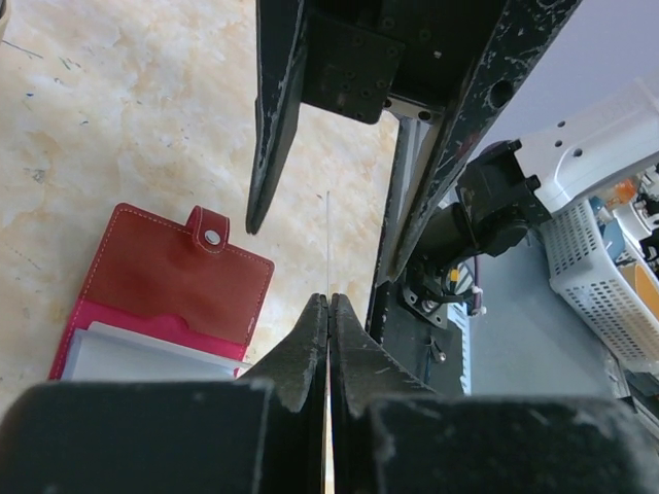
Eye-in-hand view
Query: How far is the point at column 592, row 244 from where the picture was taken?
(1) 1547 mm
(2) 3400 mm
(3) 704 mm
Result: (3)
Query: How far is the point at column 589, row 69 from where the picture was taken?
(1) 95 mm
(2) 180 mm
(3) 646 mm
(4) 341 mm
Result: (3)
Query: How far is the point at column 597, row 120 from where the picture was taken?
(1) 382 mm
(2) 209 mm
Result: (1)
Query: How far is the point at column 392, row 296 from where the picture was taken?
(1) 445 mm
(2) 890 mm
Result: (1)
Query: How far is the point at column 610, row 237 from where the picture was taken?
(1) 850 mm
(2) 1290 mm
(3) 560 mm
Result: (1)
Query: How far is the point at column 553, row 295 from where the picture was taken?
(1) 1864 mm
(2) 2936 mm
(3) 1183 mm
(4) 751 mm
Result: (4)
